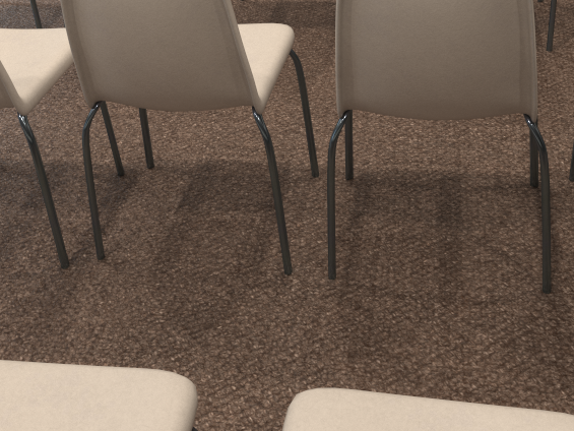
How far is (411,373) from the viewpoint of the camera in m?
2.04

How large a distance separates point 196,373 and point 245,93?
2.06 feet

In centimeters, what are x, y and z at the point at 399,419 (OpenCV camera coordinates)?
(16, 28, 136)

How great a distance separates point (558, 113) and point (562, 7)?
0.78 meters

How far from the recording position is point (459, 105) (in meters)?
1.91

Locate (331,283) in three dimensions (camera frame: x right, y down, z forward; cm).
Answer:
(11, 16, 227)

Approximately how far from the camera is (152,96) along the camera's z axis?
2.04 metres

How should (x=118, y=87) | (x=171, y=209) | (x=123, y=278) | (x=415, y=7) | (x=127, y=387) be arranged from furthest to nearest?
(x=171, y=209)
(x=123, y=278)
(x=118, y=87)
(x=415, y=7)
(x=127, y=387)

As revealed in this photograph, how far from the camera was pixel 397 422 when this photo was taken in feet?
4.44

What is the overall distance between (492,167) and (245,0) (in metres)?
1.51

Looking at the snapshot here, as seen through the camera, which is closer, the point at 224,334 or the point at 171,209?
the point at 224,334

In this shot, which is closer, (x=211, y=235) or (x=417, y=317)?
(x=417, y=317)

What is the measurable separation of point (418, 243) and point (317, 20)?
138 cm

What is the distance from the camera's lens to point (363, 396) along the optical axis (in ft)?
4.54

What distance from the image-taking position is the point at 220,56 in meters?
1.94

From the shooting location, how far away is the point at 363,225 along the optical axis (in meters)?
2.44

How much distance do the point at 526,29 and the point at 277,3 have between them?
1977mm

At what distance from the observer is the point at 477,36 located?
1756 mm

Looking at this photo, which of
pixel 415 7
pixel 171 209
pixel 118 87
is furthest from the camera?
pixel 171 209

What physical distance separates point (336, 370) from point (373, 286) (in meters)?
0.27

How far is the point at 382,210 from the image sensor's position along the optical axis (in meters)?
2.48

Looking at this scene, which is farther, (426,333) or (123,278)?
(123,278)

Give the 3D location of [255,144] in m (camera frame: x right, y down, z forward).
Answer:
(-0.10, -0.22, 2.78)
